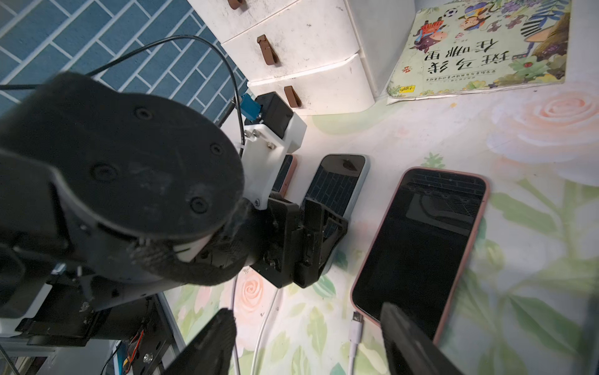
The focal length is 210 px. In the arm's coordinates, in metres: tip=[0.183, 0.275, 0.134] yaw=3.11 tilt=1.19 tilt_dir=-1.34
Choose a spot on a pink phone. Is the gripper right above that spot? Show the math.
Pink phone: at (415, 263)
Where the gripper would land: (381, 339)
Offset right in the image ~ 0.043 m
Offset up in the image ~ 0.051 m
Image right, in the arm's axes = (cos(yaw), sin(yaw)) = (cos(3.11), sin(3.11)) = (-1.000, 0.032)
Image up, in the arm's axes = (-sin(yaw), cos(yaw)) = (-0.032, -1.000)
Move = offset right * image right + offset up * image up = 0.043 * (-1.000, 0.032) + 0.051 * (-0.032, -1.000) = (-0.045, -0.050) m
New position = tip + move = (0.183, 0.275) + (-0.045, -0.050) = (0.138, 0.225) m
Length of the move = sqrt((-0.045)**2 + (-0.050)**2) = 0.067 m
Lined up (within 0.02 m)? 0.067 >= 0.02, so no
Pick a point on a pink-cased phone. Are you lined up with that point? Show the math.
Pink-cased phone: at (462, 173)
Where the gripper would land: (381, 339)
Offset right in the image ~ 0.105 m
Offset up in the image ~ 0.119 m
Image right, in the arm's axes = (cos(yaw), sin(yaw)) = (cos(3.11), sin(3.11)) = (-1.000, 0.032)
Image up, in the arm's axes = (-sin(yaw), cos(yaw)) = (-0.032, -1.000)
Move = offset right * image right + offset up * image up = 0.105 * (-1.000, 0.032) + 0.119 * (-0.032, -1.000) = (-0.109, -0.116) m
New position = tip + move = (0.183, 0.275) + (-0.109, -0.116) = (0.074, 0.159) m
Length of the move = sqrt((-0.109)**2 + (-0.116)**2) = 0.159 m
Lined up (within 0.02 m)? 0.159 >= 0.02, so no
